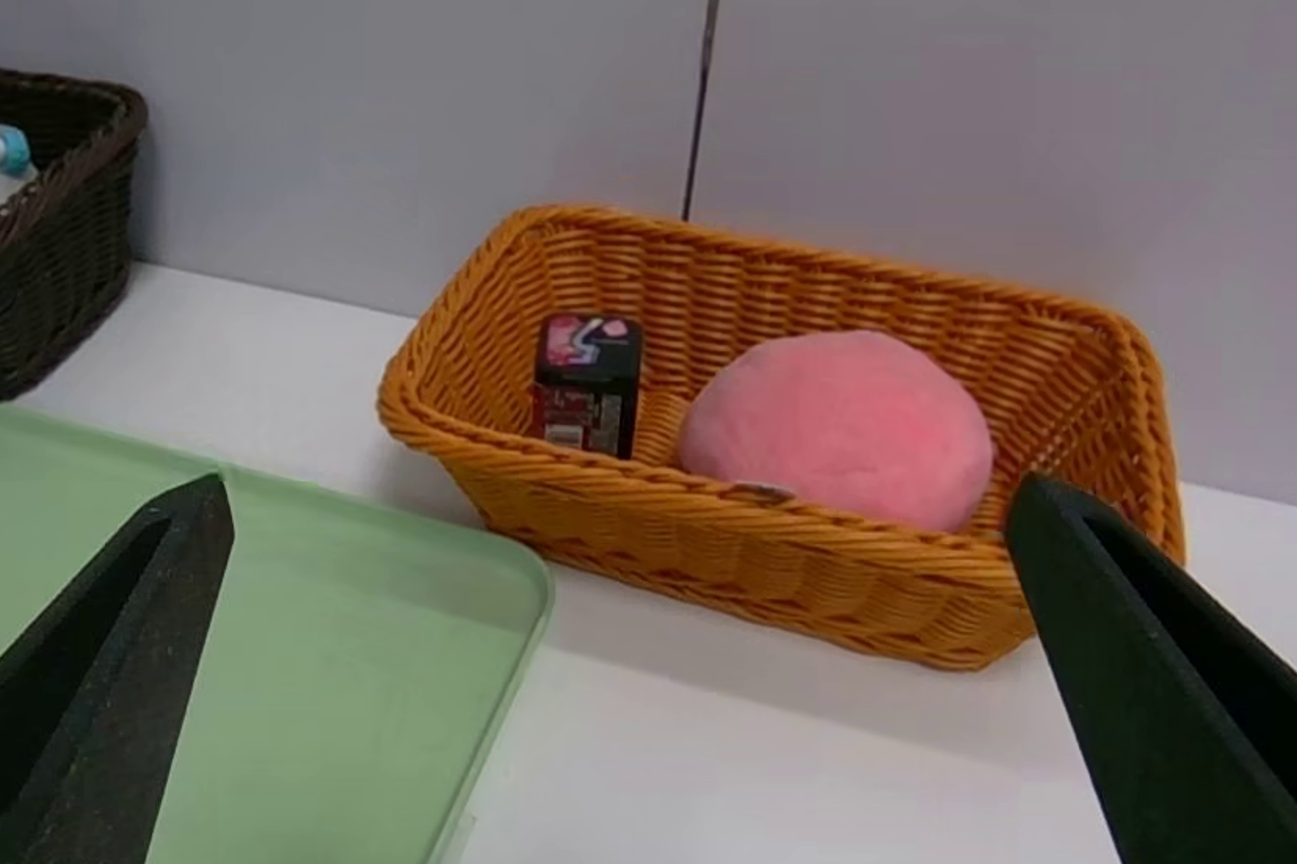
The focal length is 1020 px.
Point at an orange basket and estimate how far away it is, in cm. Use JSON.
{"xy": [905, 593], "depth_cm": 36.3}
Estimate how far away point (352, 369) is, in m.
0.551
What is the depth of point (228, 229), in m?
0.589
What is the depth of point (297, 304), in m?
0.595
